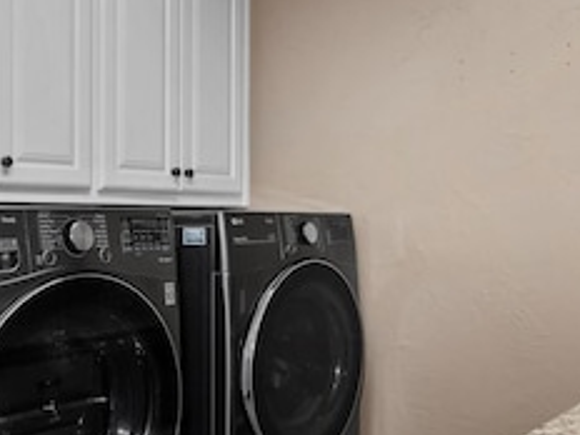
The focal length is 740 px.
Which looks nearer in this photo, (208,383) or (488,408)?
(208,383)

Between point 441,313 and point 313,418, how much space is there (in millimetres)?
511

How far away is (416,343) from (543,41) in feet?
3.06

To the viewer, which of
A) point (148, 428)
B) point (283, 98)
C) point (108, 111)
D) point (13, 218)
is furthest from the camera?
point (283, 98)

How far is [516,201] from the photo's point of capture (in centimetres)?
233

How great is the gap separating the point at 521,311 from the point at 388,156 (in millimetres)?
600

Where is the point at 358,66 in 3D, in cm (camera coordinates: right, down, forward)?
(20, -49, 258)

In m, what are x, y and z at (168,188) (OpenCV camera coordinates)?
(-0.39, -0.09, 2.38)

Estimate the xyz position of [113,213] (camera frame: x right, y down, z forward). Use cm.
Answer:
(-40, -1, 165)

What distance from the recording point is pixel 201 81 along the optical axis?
2.52m

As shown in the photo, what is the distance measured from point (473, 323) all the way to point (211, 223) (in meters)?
0.88

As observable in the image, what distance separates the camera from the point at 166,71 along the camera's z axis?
2365 mm

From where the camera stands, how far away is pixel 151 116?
2.30 meters

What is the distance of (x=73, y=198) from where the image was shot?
2052 mm

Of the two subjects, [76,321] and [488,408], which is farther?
[488,408]

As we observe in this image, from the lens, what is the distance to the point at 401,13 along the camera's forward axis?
2502 millimetres

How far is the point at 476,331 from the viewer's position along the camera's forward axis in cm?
238

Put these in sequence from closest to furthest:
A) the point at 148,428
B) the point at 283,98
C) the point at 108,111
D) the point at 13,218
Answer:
1. the point at 13,218
2. the point at 148,428
3. the point at 108,111
4. the point at 283,98

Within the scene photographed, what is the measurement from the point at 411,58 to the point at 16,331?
1.57 m

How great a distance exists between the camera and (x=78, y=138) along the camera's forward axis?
2045 mm

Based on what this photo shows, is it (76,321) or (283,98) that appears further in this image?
(283,98)

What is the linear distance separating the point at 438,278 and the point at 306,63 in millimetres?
842

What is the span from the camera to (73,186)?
2.03m
